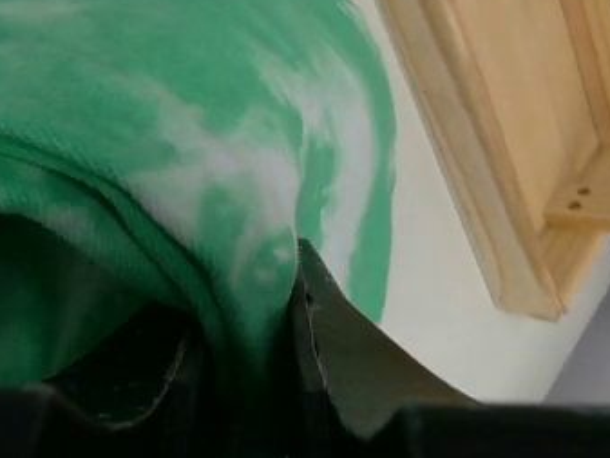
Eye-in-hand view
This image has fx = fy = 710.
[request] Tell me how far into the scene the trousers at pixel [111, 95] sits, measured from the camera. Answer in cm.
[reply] About 10 centimetres.
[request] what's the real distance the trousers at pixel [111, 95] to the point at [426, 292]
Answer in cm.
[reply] About 47 centimetres.
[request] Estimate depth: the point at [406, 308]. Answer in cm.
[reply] About 53 centimetres.
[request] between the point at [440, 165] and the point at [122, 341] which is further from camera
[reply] The point at [440, 165].
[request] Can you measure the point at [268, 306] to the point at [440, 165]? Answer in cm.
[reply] About 46 centimetres.
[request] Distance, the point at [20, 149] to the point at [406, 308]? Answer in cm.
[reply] About 46 centimetres.
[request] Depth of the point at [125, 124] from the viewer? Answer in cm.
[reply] About 10 centimetres.
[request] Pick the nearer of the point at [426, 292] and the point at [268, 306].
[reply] The point at [268, 306].
